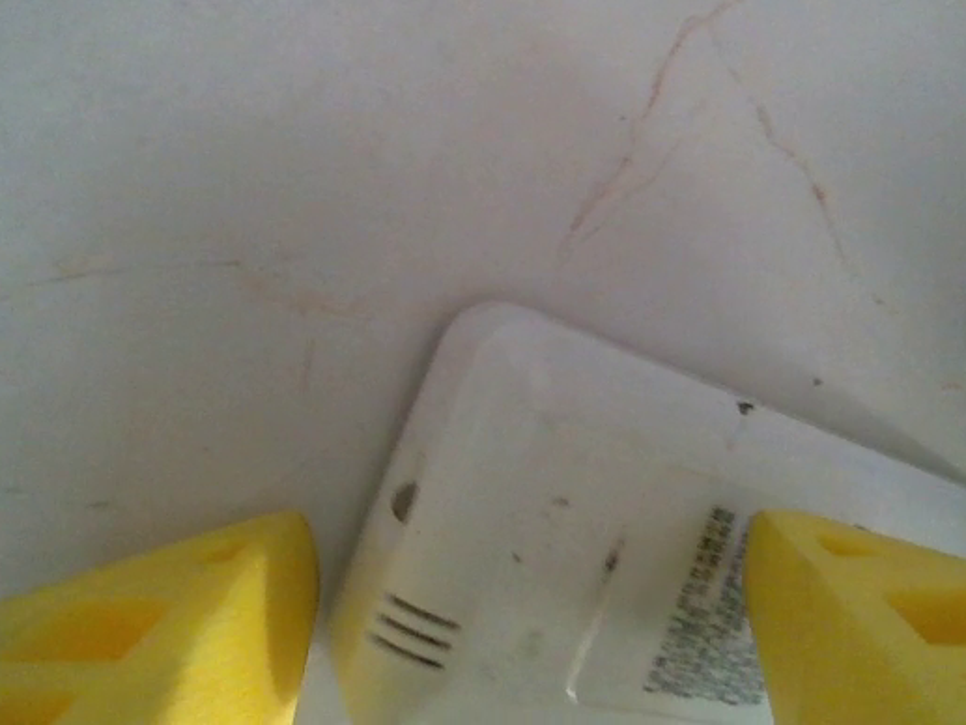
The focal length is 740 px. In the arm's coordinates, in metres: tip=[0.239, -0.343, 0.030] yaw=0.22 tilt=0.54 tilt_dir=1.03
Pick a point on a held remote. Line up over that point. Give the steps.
Held remote: pixel (555, 578)
Going straight down, the gripper lands at: (530, 548)
Offset right in the picture ≈ -0.001 m
Offset up in the picture ≈ 0.001 m
Picture right, in the arm's axes = (cos(yaw), sin(yaw)) = (cos(0.22), sin(0.22)) = (0.976, 0.218)
Picture up, in the arm's axes = (-sin(yaw), cos(yaw)) = (-0.218, 0.976)
Move = offset right * picture right + offset up * picture up = -0.001 * (0.976, 0.218) + 0.001 * (-0.218, 0.976) = (-0.001, 0.001) m
Target = tip + move = (0.239, -0.343) + (-0.001, 0.001) = (0.238, -0.342) m
Length of the move = sqrt((-0.001)^2 + 0.001^2) = 0.001 m
Lined up already (within 0.02 m)? 0.001 < 0.02, so yes
